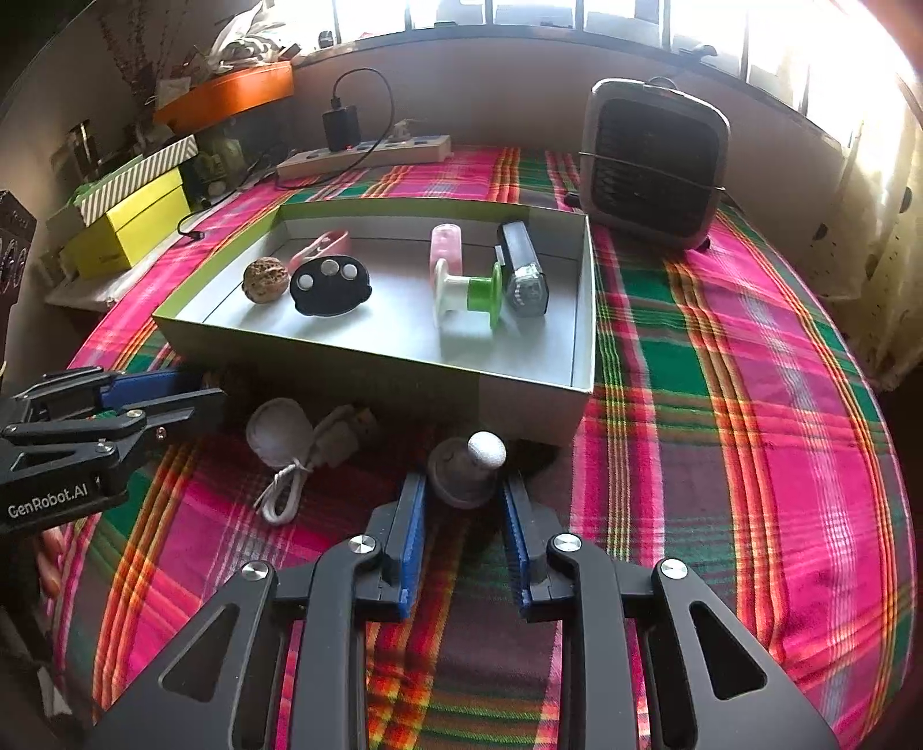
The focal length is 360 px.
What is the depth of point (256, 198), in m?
0.38
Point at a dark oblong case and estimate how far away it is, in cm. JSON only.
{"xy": [522, 270], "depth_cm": 16.5}
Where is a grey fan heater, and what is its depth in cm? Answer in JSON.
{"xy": [655, 164], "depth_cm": 19.3}
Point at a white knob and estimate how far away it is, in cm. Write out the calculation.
Location: (464, 475)
Edge pixels: (461, 437), (476, 507)
Span in pixels = sqrt((476 - 461)^2 + (507 - 437)^2) = 72 px
Physical span ≈ 2.4 cm
Depth = focal length * physical span / span in pixels = 360 * 2.4 / 72 = 12.0 cm
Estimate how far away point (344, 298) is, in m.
0.18
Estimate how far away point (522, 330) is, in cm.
17.6
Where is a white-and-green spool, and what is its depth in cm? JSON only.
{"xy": [467, 294], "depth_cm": 16.2}
